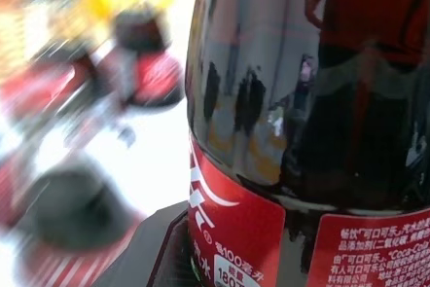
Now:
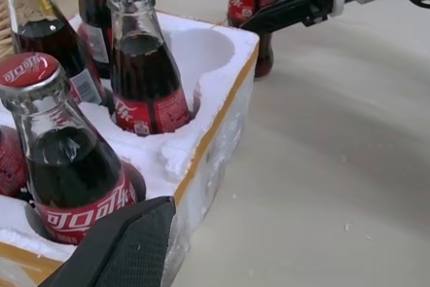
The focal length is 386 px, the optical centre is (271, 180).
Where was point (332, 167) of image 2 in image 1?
hidden
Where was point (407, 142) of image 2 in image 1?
out of view
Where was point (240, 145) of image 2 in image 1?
hidden
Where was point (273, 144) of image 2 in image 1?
hidden
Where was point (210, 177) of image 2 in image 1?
hidden
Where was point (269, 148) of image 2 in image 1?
hidden
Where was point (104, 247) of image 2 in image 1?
on the gripper
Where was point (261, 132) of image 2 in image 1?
hidden
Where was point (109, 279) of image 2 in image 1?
on the gripper
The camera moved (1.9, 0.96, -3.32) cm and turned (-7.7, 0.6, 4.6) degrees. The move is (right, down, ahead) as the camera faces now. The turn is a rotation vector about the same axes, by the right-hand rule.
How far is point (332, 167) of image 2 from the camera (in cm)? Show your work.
In image 1: hidden, so can't triangulate
Depth by eye ≈ 37.9 cm
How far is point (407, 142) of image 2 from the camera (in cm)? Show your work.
In image 1: out of view, so can't triangulate
Depth by eye ≈ 41.0 cm
